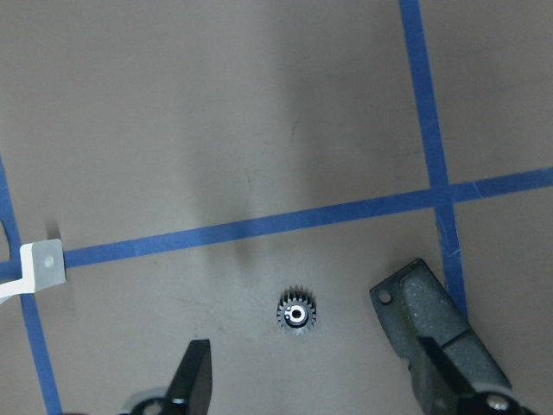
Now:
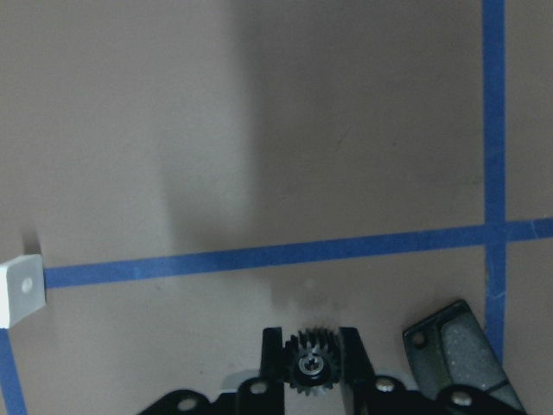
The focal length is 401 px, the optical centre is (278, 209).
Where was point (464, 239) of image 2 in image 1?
[413, 202]
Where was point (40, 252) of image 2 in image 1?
[59, 237]
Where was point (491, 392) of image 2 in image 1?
[456, 342]
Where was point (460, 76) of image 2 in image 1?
[390, 63]
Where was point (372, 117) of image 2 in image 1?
[320, 104]
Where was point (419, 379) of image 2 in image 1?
[389, 335]
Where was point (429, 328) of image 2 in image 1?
[392, 286]
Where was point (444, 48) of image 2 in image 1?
[373, 42]
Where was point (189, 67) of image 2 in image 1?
[169, 79]
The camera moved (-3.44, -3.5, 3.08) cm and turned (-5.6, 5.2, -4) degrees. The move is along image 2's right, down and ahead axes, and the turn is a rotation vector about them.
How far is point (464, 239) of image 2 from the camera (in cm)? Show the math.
Same point in image 1: (413, 202)
Lens distortion: small
Without the rotation = (413, 202) rotated by (5.6, -5.2, 4) degrees = (376, 171)
Shift in x = 376 - 464 = -88 px
Pixels from centre = 376 - 278 = 98 px
Depth = (focal length * move right - pixels from centre * move ahead) / shift = (401 * (-3.44) - 98 * 3.08) / (-88) = (-1379.44 - 301.84) / (-88) = -1681.28 / (-88) = 19.1 cm
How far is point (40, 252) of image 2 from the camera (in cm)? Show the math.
Same point in image 1: (59, 237)
Lens distortion: small
Without the rotation = (59, 237) rotated by (5.6, -5.2, 4) degrees = (9, 181)
Shift in y = 181 - 252 = -71 px
Pixels from centre = 181 - 209 = -28 px
Depth = (focal length * move down - pixels from centre * move ahead) / shift = (401 * (-3.5) - (-28) * 3.08) / (-71) = (-1403.5 - (-86.24)) / (-71) = -1317.26 / (-71) = 18.6 cm
